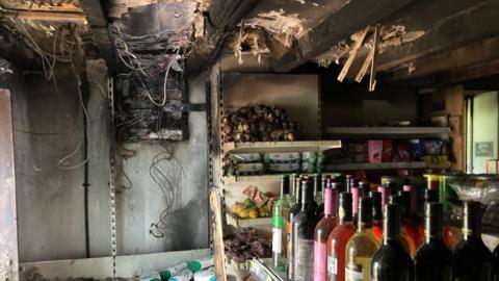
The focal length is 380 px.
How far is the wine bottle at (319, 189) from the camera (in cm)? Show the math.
Opposite edges: (318, 174), (318, 205)
True size ~ 12.3 cm
Apparent size = 205 - 174 = 31 px
Depth = focal length * true size / apparent size = 380 * 12.3 / 31 = 150.8 cm
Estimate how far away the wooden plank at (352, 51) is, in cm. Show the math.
Opposite edges: (367, 26), (339, 82)
True size ~ 26.8 cm
Apparent size = sqrt((367 - 339)**2 + (82 - 26)**2) = 63 px
Depth = focal length * true size / apparent size = 380 * 26.8 / 63 = 161.7 cm
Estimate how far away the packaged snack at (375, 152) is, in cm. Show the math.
Opposite edges: (375, 140), (375, 163)
True size ~ 17.3 cm
Apparent size = 163 - 140 = 23 px
Depth = focal length * true size / apparent size = 380 * 17.3 / 23 = 285.8 cm
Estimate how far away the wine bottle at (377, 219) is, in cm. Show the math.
Opposite edges: (375, 191), (377, 241)
True size ~ 12.6 cm
Apparent size = sqrt((377 - 375)**2 + (241 - 191)**2) = 50 px
Depth = focal length * true size / apparent size = 380 * 12.6 / 50 = 95.8 cm
